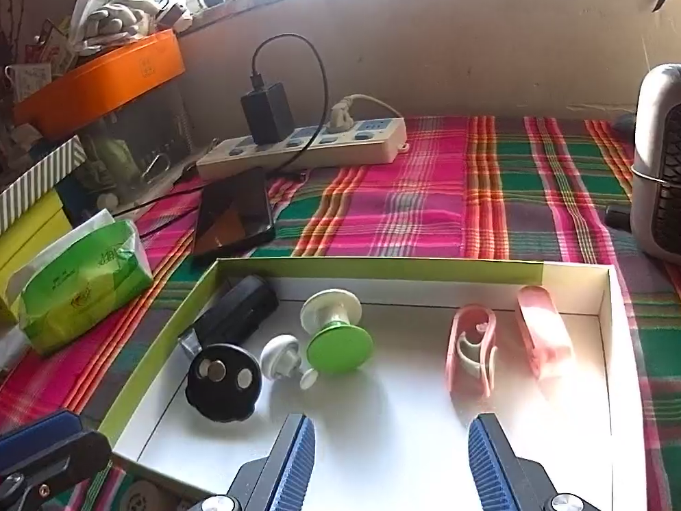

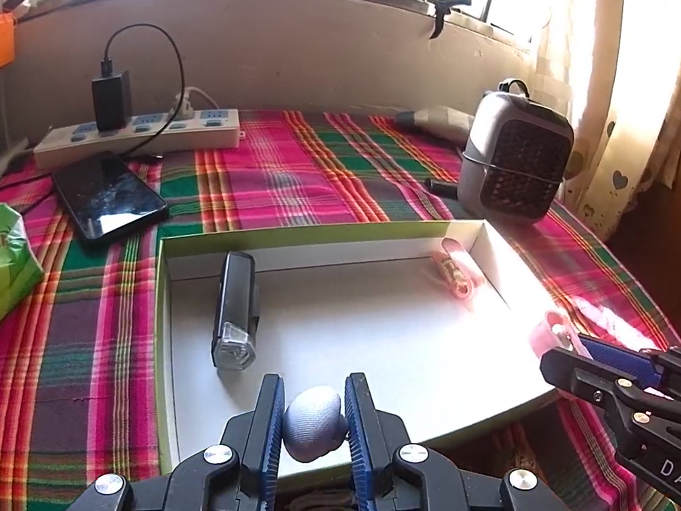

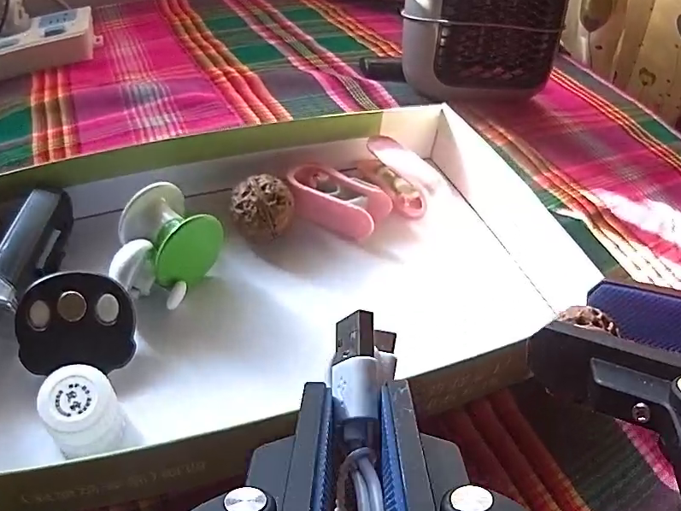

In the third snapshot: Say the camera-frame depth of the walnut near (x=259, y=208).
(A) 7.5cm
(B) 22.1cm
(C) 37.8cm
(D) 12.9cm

B

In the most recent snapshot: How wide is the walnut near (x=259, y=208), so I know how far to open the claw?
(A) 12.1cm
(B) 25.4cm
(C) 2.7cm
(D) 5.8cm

C

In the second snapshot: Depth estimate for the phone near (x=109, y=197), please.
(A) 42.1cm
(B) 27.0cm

B

